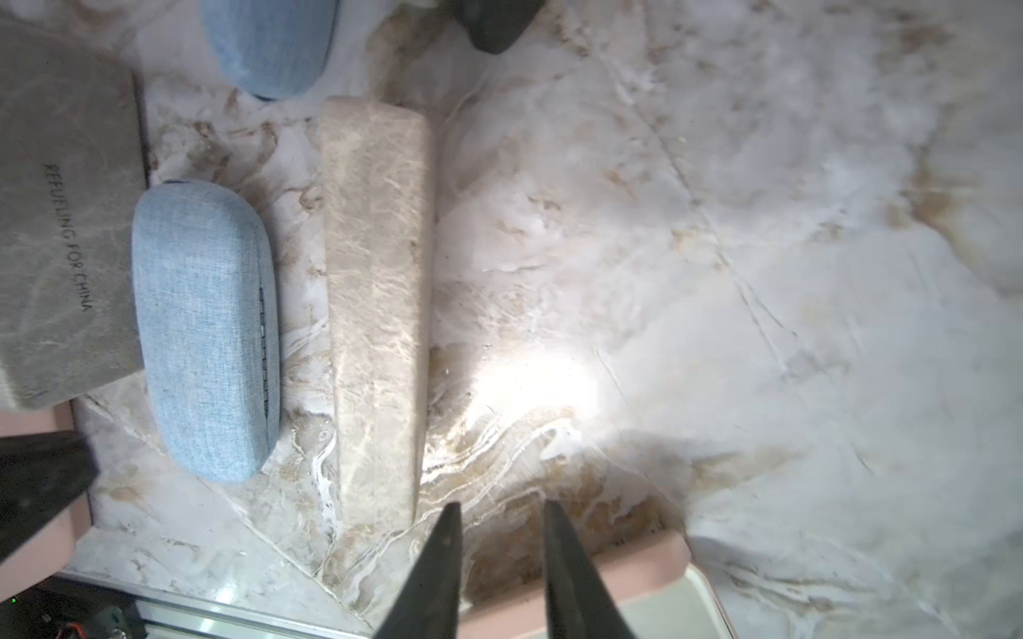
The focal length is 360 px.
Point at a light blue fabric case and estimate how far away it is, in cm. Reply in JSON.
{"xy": [200, 245], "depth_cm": 16.1}
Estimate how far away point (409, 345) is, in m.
0.130
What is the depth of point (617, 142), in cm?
15.8
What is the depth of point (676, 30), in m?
0.143
